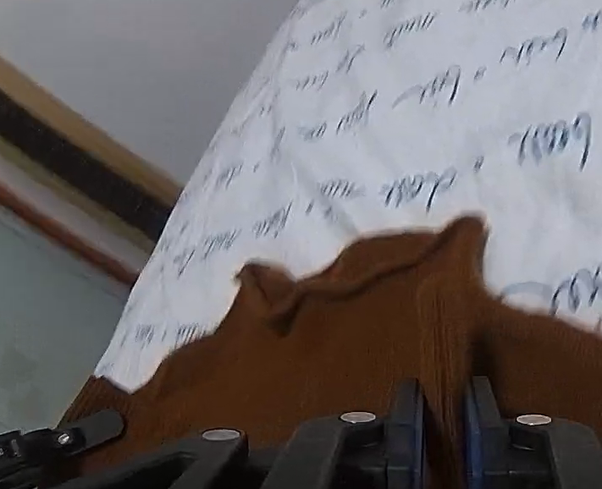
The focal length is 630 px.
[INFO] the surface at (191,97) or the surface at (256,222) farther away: the surface at (191,97)
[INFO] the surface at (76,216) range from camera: 129.6 centimeters
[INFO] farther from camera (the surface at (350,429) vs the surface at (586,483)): the surface at (350,429)
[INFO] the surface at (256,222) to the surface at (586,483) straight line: 31.8 centimeters
